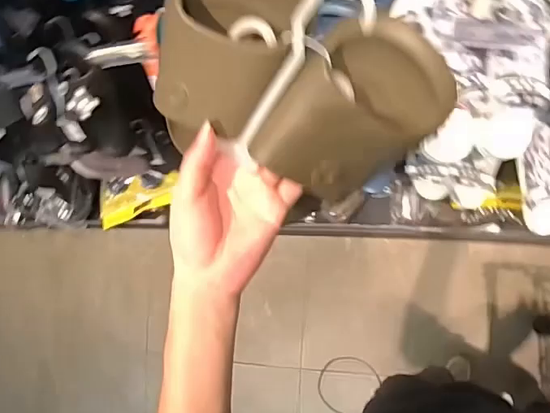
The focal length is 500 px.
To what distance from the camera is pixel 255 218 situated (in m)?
0.402

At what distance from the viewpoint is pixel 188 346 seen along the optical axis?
1.322 ft

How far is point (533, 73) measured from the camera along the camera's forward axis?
23.37 inches

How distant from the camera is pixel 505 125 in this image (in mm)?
672

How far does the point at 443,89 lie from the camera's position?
313mm

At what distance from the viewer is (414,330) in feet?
4.876

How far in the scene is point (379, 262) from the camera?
1548 mm

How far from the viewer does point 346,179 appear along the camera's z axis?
379mm

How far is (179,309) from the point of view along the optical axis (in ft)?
1.336
